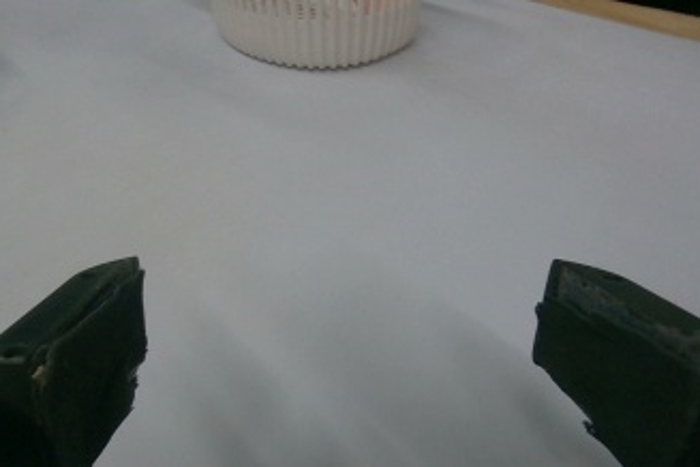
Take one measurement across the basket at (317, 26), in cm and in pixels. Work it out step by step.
Real span ≈ 12.8 cm
Edges: (221, 34), (414, 34)
Span in pixels = 414 - 221 = 193 px
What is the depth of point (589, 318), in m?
0.080
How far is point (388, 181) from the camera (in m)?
0.214
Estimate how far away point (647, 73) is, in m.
0.266
